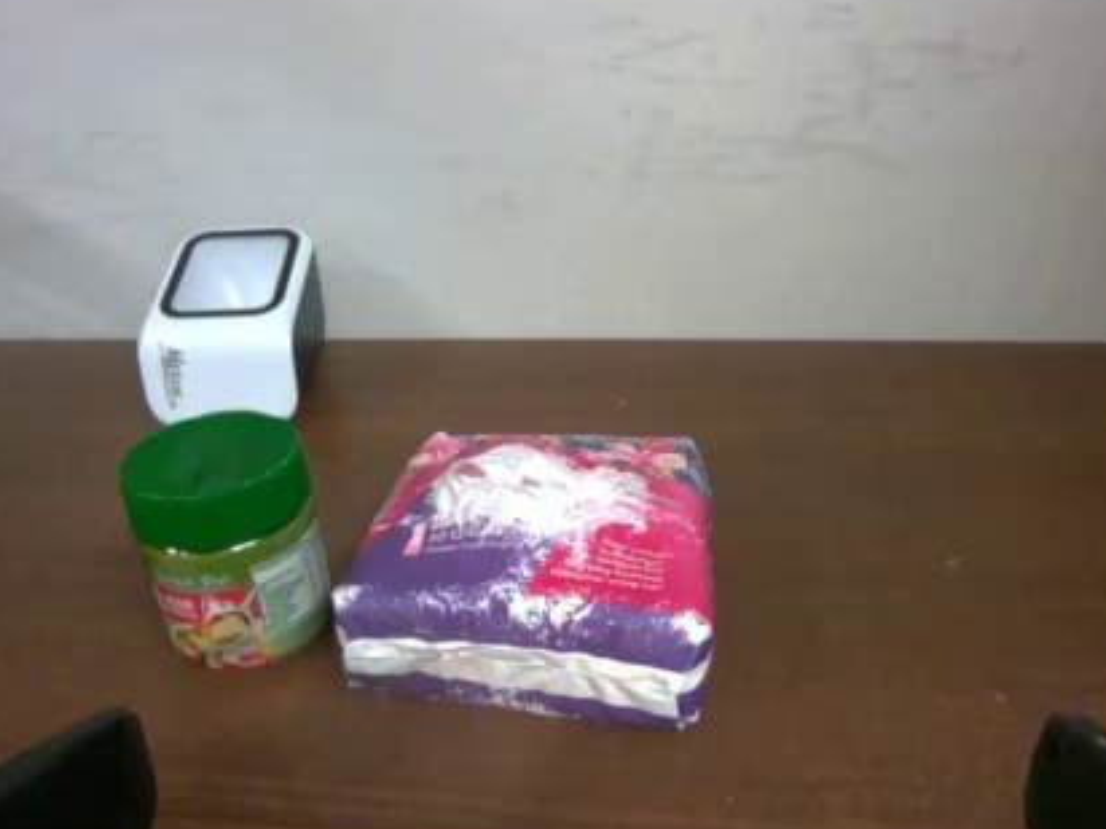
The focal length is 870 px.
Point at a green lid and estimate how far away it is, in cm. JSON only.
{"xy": [216, 473], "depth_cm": 31.3}
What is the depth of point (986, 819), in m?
0.279
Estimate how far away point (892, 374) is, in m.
0.570
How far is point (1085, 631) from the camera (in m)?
0.354
